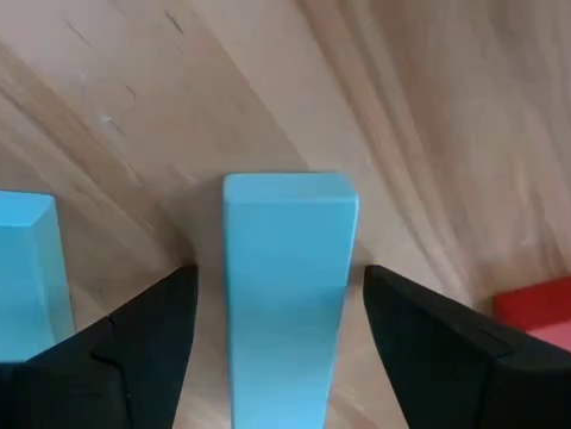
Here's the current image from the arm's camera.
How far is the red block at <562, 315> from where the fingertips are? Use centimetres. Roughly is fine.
8
